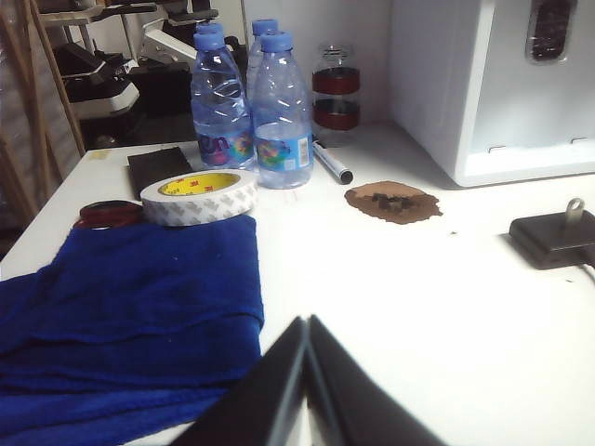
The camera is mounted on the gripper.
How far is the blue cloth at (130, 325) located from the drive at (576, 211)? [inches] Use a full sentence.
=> The 3D distance between the blue cloth at (130, 325) and the drive at (576, 211) comes to 13.7 inches.
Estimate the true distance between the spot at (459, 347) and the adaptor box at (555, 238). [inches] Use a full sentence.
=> The vector from the spot at (459, 347) to the adaptor box at (555, 238) has a length of 5.0 inches.
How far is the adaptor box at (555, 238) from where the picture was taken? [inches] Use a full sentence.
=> From the viewpoint of this photo, the adaptor box at (555, 238) is 13.1 inches away.
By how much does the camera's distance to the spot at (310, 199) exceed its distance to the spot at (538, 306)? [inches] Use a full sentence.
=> How much farther the spot at (310, 199) is than the spot at (538, 306) from the camera: 6.0 inches.
